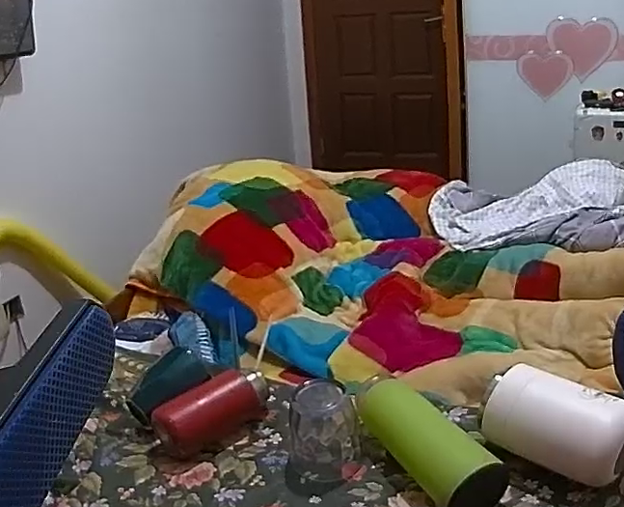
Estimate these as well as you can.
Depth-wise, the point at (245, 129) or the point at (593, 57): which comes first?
The point at (593, 57).
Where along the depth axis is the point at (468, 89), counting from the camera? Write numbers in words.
Eight feet.
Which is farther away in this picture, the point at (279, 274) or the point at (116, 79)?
The point at (116, 79).
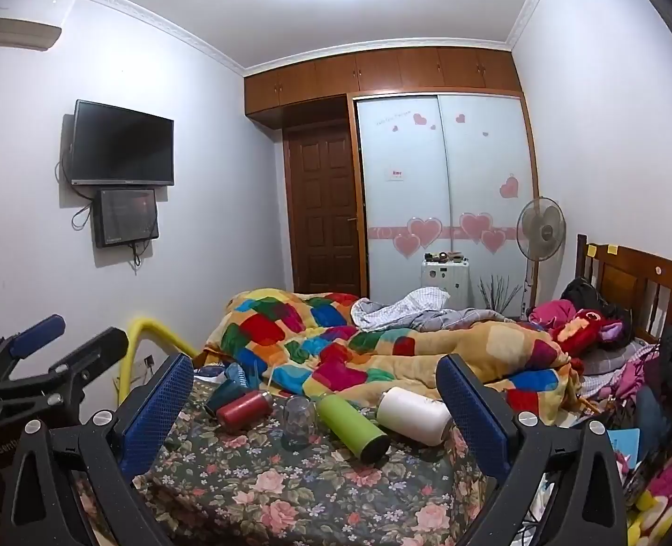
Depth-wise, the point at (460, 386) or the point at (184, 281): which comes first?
The point at (460, 386).
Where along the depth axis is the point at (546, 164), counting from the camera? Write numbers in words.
Six feet.
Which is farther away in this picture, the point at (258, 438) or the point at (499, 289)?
The point at (499, 289).
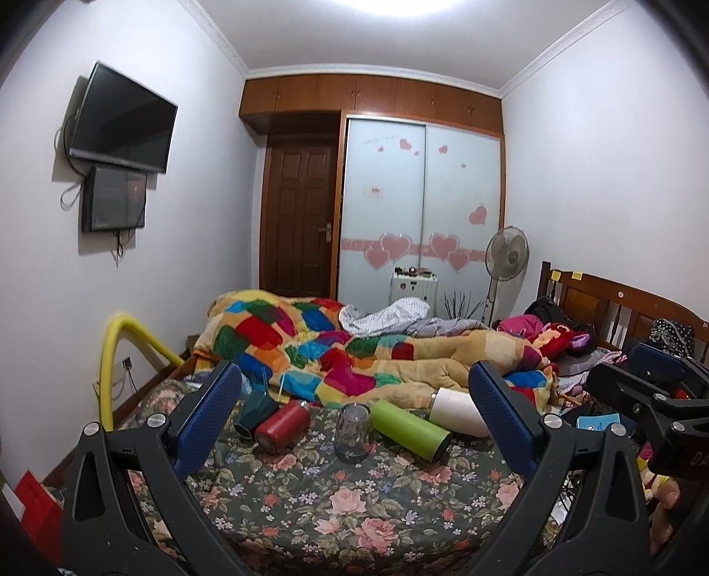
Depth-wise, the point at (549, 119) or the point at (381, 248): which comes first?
The point at (549, 119).
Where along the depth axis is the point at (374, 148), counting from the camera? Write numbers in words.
Seven feet.
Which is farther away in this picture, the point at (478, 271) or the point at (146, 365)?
The point at (478, 271).
